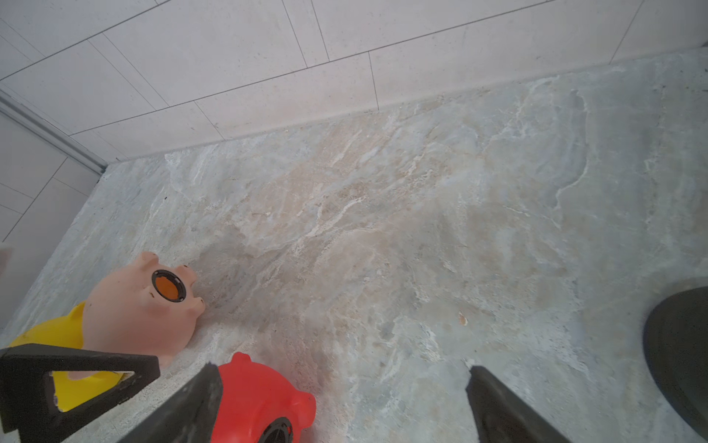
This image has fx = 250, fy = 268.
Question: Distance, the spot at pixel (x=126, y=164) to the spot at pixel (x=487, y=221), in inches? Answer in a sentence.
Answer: The distance separating the spot at pixel (x=126, y=164) and the spot at pixel (x=487, y=221) is roughly 30.7 inches.

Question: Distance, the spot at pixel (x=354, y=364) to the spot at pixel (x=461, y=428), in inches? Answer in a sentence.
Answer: The distance separating the spot at pixel (x=354, y=364) and the spot at pixel (x=461, y=428) is roughly 4.0 inches.

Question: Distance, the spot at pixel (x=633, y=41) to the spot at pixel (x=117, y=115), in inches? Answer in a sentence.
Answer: The distance separating the spot at pixel (x=633, y=41) and the spot at pixel (x=117, y=115) is roughly 33.9 inches.

